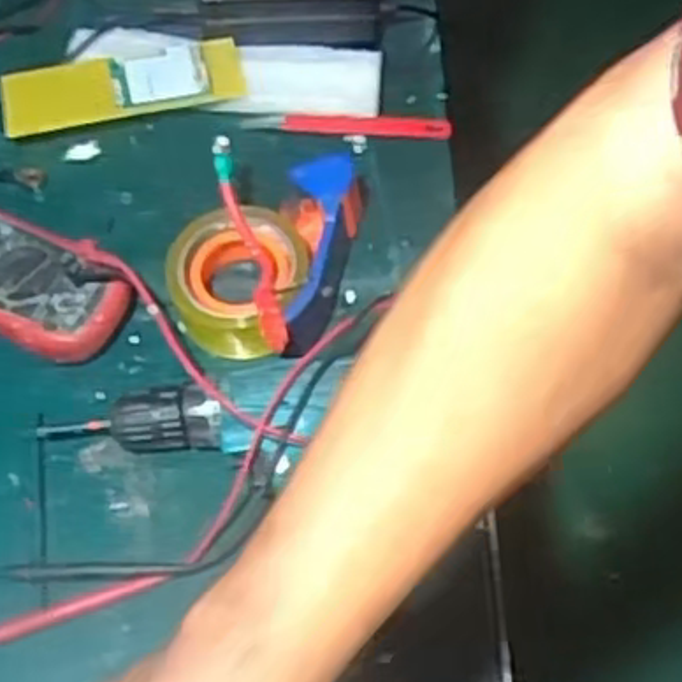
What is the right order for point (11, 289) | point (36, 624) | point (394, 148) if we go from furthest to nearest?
point (394, 148) > point (11, 289) > point (36, 624)

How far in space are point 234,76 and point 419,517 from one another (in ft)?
2.00

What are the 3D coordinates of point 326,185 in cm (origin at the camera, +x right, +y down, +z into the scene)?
(-1.0, -10.9, 76.9)

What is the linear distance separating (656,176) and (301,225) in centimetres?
51.7

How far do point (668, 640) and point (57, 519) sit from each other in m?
0.99

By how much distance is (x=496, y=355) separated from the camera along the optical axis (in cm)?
34.8

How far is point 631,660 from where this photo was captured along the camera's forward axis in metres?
1.43

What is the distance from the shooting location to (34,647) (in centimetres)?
66.5

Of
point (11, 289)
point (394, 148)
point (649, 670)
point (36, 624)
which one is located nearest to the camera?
point (36, 624)

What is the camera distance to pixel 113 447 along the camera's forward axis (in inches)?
29.27

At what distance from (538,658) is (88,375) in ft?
2.82

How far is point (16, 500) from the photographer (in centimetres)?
72.2

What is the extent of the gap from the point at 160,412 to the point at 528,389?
1.321 ft

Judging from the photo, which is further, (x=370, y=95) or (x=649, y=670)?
(x=649, y=670)

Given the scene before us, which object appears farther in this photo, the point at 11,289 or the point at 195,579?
the point at 11,289

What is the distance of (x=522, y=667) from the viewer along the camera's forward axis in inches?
54.62

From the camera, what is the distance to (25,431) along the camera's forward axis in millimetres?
745

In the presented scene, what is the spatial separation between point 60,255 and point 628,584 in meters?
0.94

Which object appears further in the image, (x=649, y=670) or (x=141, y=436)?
(x=649, y=670)

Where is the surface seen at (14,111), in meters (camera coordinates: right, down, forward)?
(-0.253, -0.178, 0.855)

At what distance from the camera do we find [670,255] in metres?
0.34

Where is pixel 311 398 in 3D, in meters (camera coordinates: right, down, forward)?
(-0.019, 0.037, 0.710)

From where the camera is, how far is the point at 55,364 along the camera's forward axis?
2.509 feet
